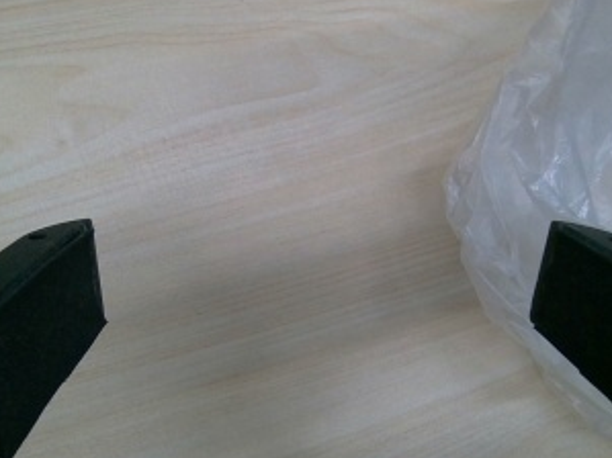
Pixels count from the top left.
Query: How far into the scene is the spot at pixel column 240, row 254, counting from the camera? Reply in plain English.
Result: From where the picture was taken, the spot at pixel column 240, row 254 is about 15.6 cm away.
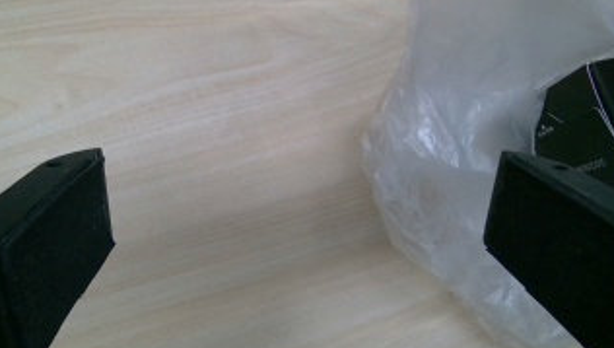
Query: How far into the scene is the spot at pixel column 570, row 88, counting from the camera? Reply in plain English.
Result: From where the picture was taken, the spot at pixel column 570, row 88 is about 17.9 cm away.
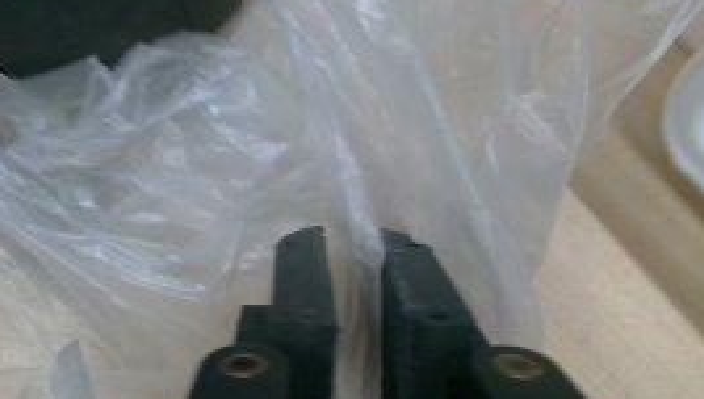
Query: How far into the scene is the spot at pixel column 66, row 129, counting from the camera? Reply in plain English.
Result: From where the picture was taken, the spot at pixel column 66, row 129 is about 9.5 cm away.
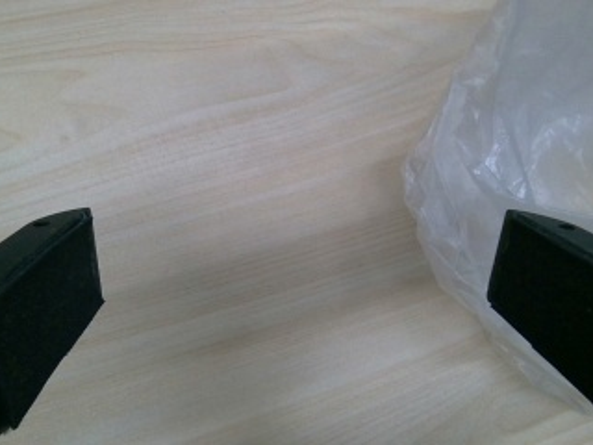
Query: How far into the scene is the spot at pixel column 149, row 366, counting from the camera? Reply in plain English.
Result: From where the picture was taken, the spot at pixel column 149, row 366 is about 14.4 cm away.
